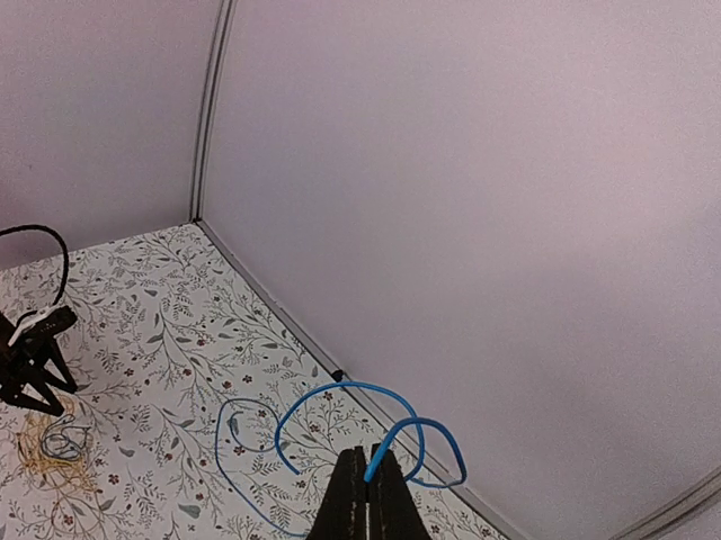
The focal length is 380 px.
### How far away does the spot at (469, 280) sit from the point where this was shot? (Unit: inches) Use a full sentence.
The range from the camera to the spot at (469, 280) is 19.6 in.

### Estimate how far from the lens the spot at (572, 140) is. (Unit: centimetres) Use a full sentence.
The spot at (572, 140) has a depth from the camera of 36.1 cm.

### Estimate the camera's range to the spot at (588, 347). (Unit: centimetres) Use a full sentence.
The spot at (588, 347) is at a depth of 40.1 cm.

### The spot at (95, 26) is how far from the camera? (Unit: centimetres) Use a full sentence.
From the viewpoint of this photo, the spot at (95, 26) is 53.6 cm away.

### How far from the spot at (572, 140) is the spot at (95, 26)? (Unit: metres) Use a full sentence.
distance from the spot at (95, 26) to the spot at (572, 140) is roughly 0.859 m

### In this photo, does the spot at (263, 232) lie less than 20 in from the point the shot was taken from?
nope

